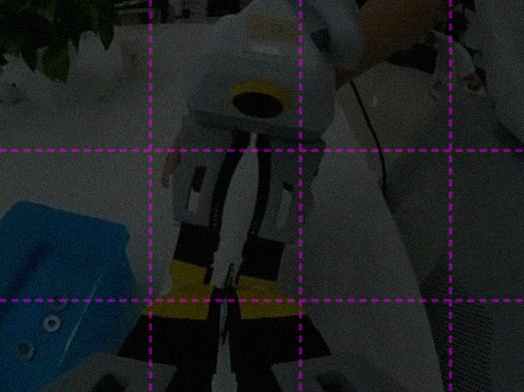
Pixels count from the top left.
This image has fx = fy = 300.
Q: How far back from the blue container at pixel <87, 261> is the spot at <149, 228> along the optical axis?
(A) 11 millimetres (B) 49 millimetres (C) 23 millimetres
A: B
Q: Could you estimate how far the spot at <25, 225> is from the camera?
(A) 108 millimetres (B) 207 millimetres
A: B
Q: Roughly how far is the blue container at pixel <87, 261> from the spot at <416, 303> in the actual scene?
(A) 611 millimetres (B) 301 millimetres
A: B
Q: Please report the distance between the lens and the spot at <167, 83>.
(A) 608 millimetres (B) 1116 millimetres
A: A
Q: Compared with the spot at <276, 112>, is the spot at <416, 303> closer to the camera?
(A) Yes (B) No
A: B
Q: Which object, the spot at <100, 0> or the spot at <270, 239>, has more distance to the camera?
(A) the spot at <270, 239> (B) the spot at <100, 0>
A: B
